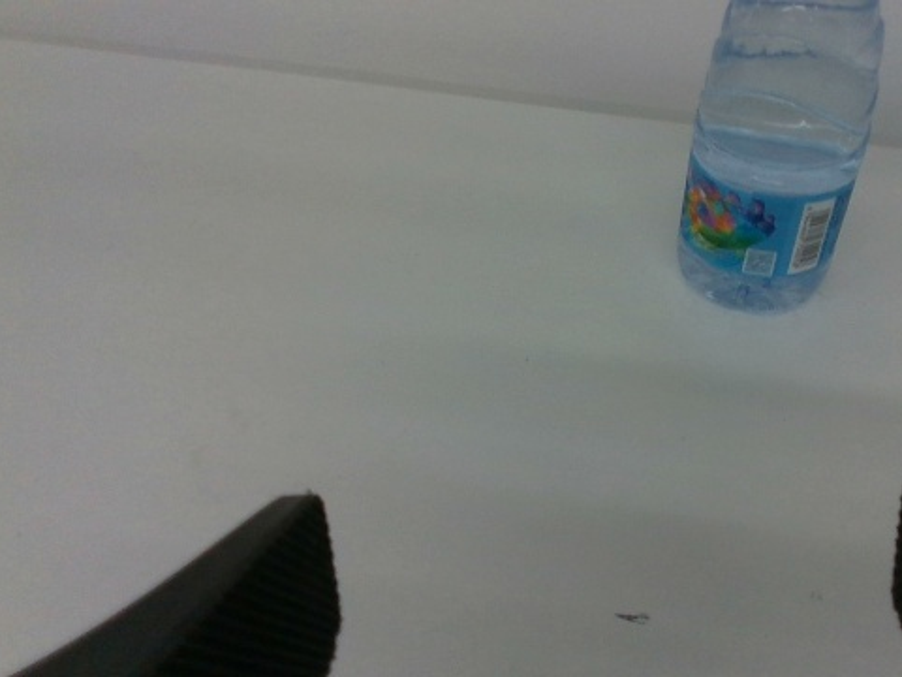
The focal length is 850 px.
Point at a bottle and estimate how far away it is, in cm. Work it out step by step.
Location: (782, 158)
Edges: (692, 133), (859, 165)
Span in pixels = √((859 - 692)² + (165 - 133)²) = 170 px
Actual span ≈ 6.8 cm
Depth = focal length · actual span / span in pixels = 850 · 6.8 / 170 = 34.0 cm
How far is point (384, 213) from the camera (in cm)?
42.2
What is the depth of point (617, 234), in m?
0.423
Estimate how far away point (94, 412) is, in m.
0.312
